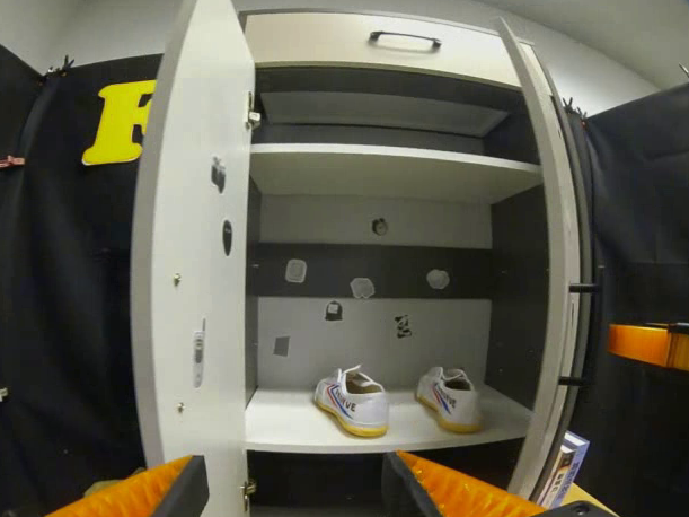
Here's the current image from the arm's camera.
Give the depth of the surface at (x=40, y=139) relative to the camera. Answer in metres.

0.756 metres.

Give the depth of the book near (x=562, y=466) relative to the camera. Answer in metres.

0.368 metres.

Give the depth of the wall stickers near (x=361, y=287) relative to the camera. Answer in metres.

0.729 metres.

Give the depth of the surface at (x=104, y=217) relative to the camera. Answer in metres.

0.795 metres.

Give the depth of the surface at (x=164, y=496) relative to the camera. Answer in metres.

0.088 metres.

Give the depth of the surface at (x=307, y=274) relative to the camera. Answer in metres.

0.717 metres.

